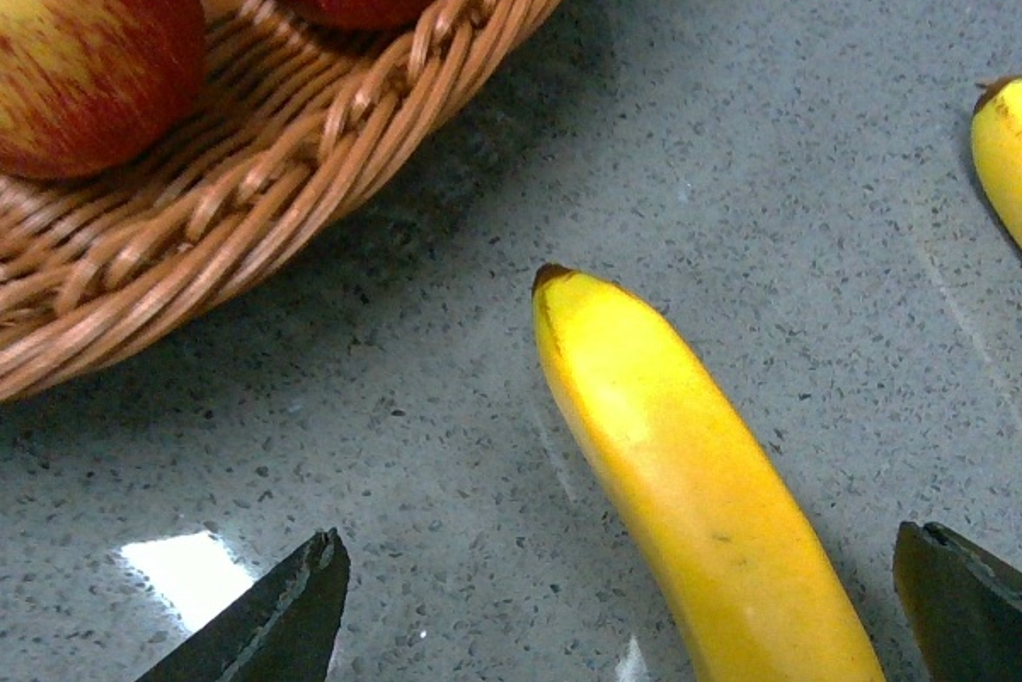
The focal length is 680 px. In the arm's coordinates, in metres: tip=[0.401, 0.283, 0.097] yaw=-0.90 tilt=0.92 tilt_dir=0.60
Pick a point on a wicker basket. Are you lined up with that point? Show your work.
Wicker basket: pixel (309, 118)
Where the gripper would land, going straight down: (548, 592)
Gap right in the image: about -0.052 m
Gap up in the image: about 0.072 m
Image right, in the arm's axes = (cos(yaw), sin(yaw)) = (cos(-0.90), sin(-0.90)) = (0.622, -0.783)
Image up, in the arm's axes = (-sin(yaw), cos(yaw)) = (0.783, 0.622)
Move = gap right * image right + gap up * image up = -0.052 * (0.622, -0.783) + 0.072 * (0.783, 0.622) = (0.024, 0.085) m
New position = tip + move = (0.401, 0.283) + (0.024, 0.085) = (0.425, 0.368) m
Distance to move = sqrt(0.024^2 + 0.085^2) = 0.088 m
Lined up (within 0.02 m)? 0.088 >= 0.02, so no
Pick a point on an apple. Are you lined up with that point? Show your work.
Apple: pixel (99, 50)
Where the gripper would land, going straight down: (548, 592)
Gap right in the image: about -0.093 m
Gap up in the image: about 0.088 m
Image right, in the arm's axes = (cos(yaw), sin(yaw)) = (cos(-0.90), sin(-0.90)) = (0.622, -0.783)
Image up, in the arm's axes = (-sin(yaw), cos(yaw)) = (0.783, 0.622)
Move = gap right * image right + gap up * image up = -0.093 * (0.622, -0.783) + 0.088 * (0.783, 0.622) = (0.011, 0.128) m
New position = tip + move = (0.401, 0.283) + (0.011, 0.128) = (0.412, 0.411) m
Distance to move = sqrt(0.011^2 + 0.128^2) = 0.128 m
Lined up (within 0.02 m)? 0.128 >= 0.02, so no
